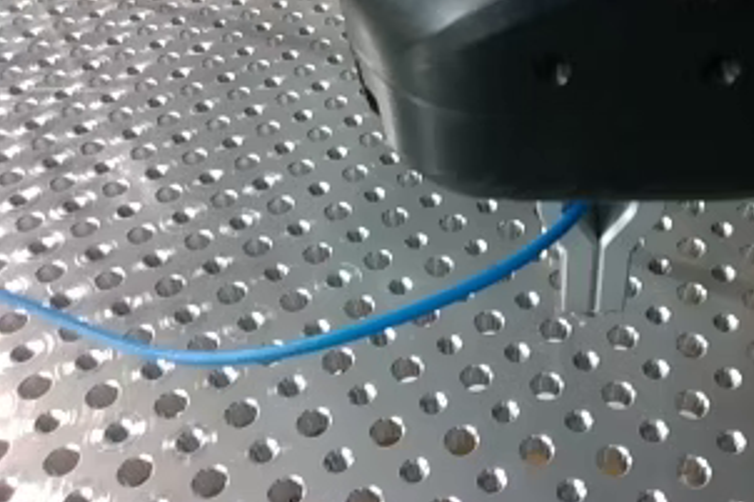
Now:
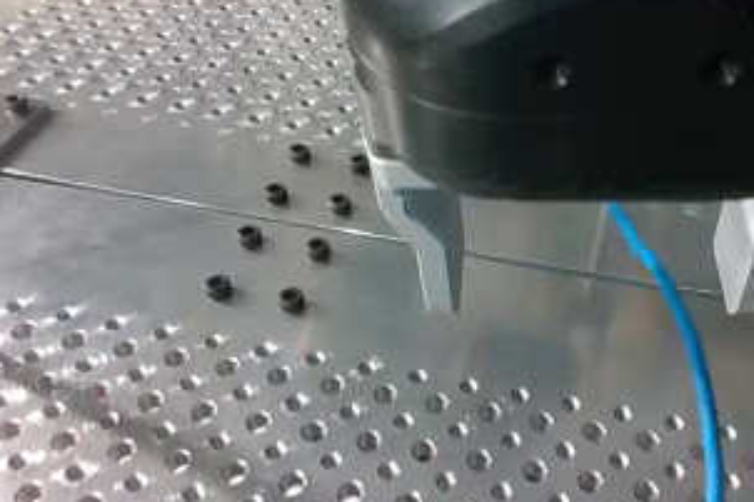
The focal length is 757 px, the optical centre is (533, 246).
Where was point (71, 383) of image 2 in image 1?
[188, 6]
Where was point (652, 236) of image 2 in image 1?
out of view
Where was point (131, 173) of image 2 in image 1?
out of view
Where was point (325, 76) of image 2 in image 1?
out of view
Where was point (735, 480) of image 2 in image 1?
hidden
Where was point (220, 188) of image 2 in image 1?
out of view
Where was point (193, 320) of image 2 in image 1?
out of view
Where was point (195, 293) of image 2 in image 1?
out of view
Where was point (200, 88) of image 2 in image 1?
out of view
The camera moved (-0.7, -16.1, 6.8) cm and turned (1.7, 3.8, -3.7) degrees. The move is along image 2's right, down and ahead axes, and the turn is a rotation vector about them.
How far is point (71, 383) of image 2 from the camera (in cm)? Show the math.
Same point in image 1: (188, 6)
Lens distortion: small
With the camera's turn undone = (188, 6) rotated by (-1.7, -3.8, 3.7) degrees = (145, -1)
Parallax in y = -1 - 383 = -384 px
Pixels from centre = -1 - 246 = -247 px
Depth = (focal length * move down - pixels from centre * move ahead) / parallax = (757 * (-16.1) - (-247) * 6.8) / (-384) = (-12187.7 - (-1679.6)) / (-384) = -10508.1 / (-384) = 27.4 cm
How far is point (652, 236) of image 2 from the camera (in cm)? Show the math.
Same point in image 1: out of view, so can't triangulate
Estimated depth ≈ 36.2 cm
